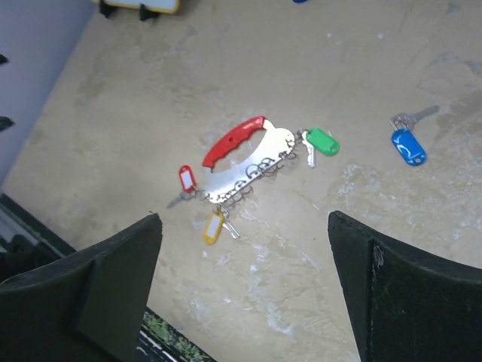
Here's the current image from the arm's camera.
Operator: In standard pixel coordinates, does the green-tagged key at [321, 141] have a smaller x-coordinate than the blue tag at [404, 139]?
Robot: yes
Operator: With scissors working down from the picture's top, which of the yellow tag at [215, 225] or the green-tagged key at [321, 141] do they reach first?
Robot: the green-tagged key
Operator: Copying the photo's arrangement of the red clip and the blue tag at [404, 139] onto a shelf, which side would the red clip occupy, left or right?
Robot: left
Operator: Which way, left or right in the image, would the red clip be shoved if the green-tagged key at [321, 141] were pushed straight into it?
Robot: left
